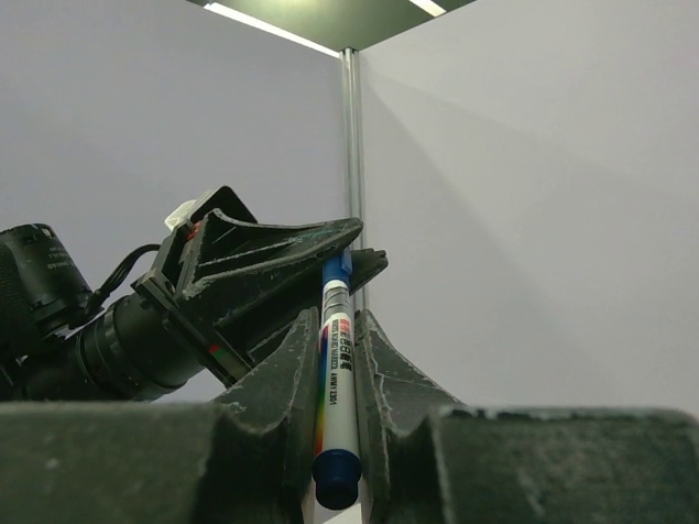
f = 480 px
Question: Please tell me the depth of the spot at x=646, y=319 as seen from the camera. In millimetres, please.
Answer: 660 millimetres or so.

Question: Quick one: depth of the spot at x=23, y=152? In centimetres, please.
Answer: Depth: 61 centimetres.

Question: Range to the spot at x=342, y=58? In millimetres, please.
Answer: 1002 millimetres or so.

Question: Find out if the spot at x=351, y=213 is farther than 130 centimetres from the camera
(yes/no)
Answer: No.

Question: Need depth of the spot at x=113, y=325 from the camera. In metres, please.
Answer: 0.25 metres from the camera.

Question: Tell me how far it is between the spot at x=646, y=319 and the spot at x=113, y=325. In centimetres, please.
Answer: About 68 centimetres.

